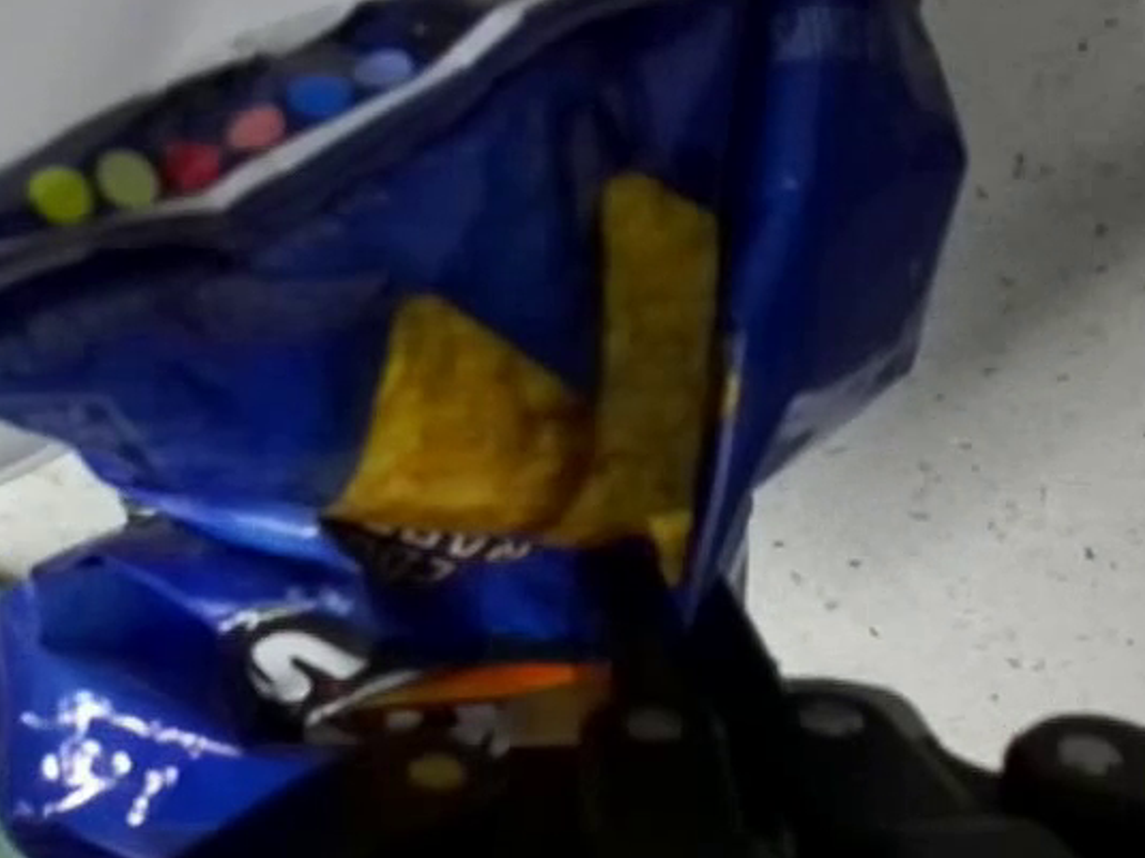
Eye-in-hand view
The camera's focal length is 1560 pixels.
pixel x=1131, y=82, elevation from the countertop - 0 millimetres
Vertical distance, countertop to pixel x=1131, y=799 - 167 millimetres
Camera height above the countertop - 254 millimetres
